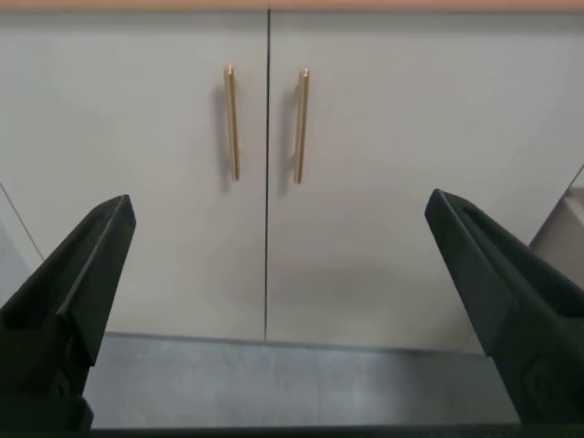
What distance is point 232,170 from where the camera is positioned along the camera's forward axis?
48.9 centimetres

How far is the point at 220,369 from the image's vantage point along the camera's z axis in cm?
83.4

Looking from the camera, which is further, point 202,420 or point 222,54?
point 202,420

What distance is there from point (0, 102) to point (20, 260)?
0.303 meters

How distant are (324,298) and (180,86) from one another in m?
0.422

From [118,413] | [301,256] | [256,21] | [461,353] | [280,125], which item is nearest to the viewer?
[256,21]

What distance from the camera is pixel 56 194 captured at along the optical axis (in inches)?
20.31

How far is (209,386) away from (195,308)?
0.218 meters

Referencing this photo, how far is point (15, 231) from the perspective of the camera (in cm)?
57.1

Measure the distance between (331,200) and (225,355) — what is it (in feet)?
1.634

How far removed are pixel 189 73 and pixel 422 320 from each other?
0.580 m

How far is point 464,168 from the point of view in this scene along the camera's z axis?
1.655 feet

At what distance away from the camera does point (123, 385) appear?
79.9cm

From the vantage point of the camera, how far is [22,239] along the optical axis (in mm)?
579

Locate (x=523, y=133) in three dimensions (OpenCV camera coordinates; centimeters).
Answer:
(26.0, -9.7, 47.3)

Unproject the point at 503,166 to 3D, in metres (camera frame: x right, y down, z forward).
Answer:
(0.254, -0.064, 0.504)

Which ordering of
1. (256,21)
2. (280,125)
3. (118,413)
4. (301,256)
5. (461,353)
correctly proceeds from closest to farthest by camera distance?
(256,21)
(280,125)
(301,256)
(118,413)
(461,353)

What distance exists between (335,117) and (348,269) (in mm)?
267

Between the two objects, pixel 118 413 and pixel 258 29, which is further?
pixel 118 413

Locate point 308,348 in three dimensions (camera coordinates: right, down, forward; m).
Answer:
(0.034, 0.286, 0.876)

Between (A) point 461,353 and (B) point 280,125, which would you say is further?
(A) point 461,353

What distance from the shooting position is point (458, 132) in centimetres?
46.9

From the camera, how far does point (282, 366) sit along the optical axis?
2.777 ft
